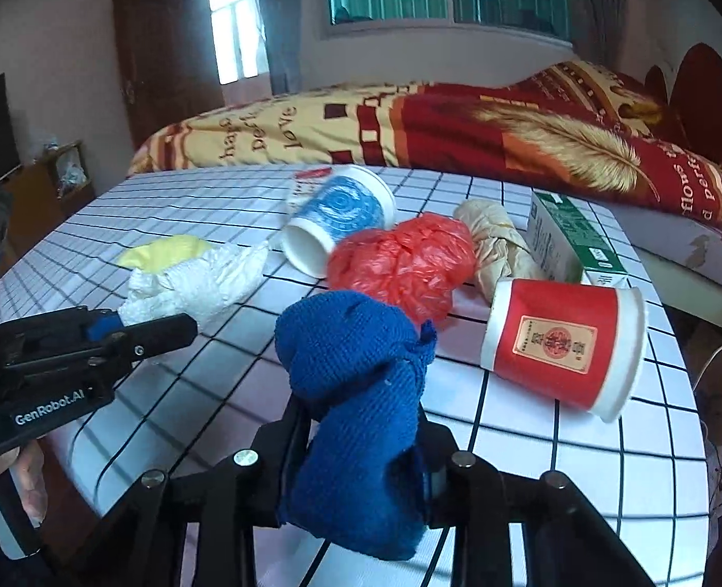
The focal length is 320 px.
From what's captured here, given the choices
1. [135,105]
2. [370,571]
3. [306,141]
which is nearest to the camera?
[370,571]

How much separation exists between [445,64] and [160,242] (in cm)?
190.6

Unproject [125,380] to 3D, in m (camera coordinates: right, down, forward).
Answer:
(-0.172, 0.061, 0.178)

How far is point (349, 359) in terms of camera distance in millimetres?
96

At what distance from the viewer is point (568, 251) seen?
0.174m

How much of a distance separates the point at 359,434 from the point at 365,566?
0.080m

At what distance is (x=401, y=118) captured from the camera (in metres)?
0.472

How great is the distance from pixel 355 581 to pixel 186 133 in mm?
913

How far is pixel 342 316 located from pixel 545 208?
0.208m

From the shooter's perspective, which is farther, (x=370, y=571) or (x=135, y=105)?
(x=135, y=105)

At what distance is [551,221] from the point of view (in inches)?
8.11

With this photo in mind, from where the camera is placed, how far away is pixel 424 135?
46.2 centimetres

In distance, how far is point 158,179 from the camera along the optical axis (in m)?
0.619

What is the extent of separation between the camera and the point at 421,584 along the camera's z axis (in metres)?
0.085

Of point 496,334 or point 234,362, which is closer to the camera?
point 496,334

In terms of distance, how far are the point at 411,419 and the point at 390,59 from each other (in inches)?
82.21

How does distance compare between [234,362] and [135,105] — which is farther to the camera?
[135,105]

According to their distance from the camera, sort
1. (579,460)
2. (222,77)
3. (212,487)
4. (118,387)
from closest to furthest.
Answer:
(212,487)
(579,460)
(118,387)
(222,77)

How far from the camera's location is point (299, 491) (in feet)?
0.219

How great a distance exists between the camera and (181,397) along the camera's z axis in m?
0.168

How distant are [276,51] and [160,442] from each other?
224.2cm

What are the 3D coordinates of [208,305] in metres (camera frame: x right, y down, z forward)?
(-0.084, 0.006, 0.161)

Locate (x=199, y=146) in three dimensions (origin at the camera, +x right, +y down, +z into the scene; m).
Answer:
(-0.388, -0.367, 0.644)
